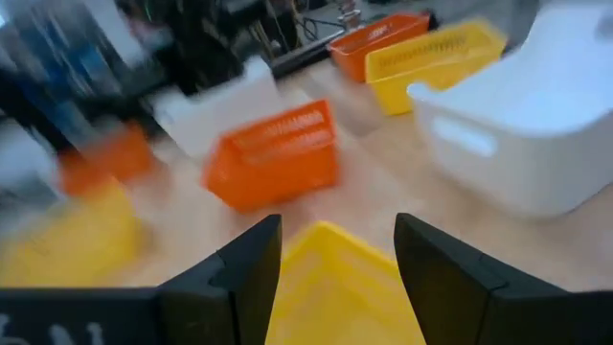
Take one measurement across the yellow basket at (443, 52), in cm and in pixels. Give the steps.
Physical size ≈ 15.5 cm
Edge pixels: (373, 87), (504, 43)
Size in pixels = sqrt((504 - 373)^2 + (87 - 43)^2) = 138 px
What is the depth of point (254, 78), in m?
0.491
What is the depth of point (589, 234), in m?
0.207
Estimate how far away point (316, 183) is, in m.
0.339
